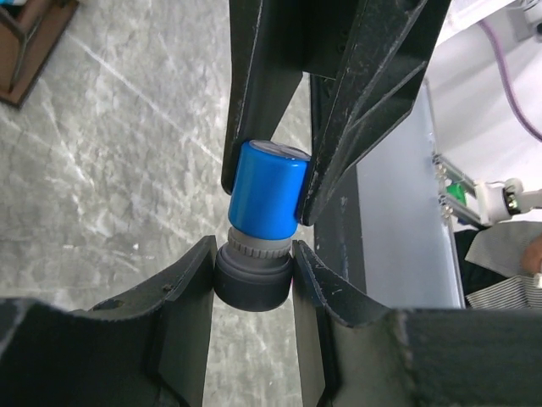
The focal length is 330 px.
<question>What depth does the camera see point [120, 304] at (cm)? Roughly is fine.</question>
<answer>Approx. 7 centimeters.</answer>
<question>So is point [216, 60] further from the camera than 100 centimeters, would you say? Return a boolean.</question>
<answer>False</answer>
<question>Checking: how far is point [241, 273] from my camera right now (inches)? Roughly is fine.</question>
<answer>Approx. 5 inches.</answer>
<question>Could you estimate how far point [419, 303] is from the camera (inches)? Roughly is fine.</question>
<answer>Approx. 26 inches.</answer>
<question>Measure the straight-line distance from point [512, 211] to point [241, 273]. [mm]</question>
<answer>Approx. 1161 millimeters.</answer>
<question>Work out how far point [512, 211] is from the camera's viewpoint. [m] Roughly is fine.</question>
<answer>Approx. 1.00 meters.</answer>
